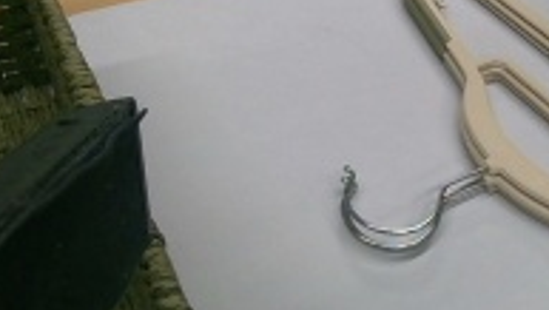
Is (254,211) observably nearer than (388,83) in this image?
Yes

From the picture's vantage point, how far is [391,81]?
15.02 inches

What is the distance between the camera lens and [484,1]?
1.464 feet

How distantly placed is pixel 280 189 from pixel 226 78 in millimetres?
98

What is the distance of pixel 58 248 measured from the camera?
70 mm

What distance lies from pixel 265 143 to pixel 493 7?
0.722 feet

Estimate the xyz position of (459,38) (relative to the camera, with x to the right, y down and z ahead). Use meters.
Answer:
(0.125, -0.079, 0.401)

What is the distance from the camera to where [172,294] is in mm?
144

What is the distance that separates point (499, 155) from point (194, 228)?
164mm

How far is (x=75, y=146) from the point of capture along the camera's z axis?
0.252 feet

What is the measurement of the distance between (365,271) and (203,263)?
0.073 meters

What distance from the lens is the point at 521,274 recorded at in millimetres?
278

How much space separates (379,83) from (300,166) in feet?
0.287

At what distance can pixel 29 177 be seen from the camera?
7.0cm

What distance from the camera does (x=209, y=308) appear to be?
272 millimetres

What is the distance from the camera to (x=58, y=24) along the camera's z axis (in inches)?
8.37

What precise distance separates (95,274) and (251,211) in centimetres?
23.1

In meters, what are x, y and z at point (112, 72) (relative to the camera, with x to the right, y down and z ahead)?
(-0.098, -0.051, 0.390)

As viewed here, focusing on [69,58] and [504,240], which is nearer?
[69,58]

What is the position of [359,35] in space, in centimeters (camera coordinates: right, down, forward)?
(5.9, -8.3, 41.8)

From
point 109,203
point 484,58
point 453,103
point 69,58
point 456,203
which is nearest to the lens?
point 109,203

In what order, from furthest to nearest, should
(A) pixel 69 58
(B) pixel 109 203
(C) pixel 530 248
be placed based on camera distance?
(C) pixel 530 248 > (A) pixel 69 58 > (B) pixel 109 203

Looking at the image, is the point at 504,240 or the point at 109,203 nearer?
the point at 109,203
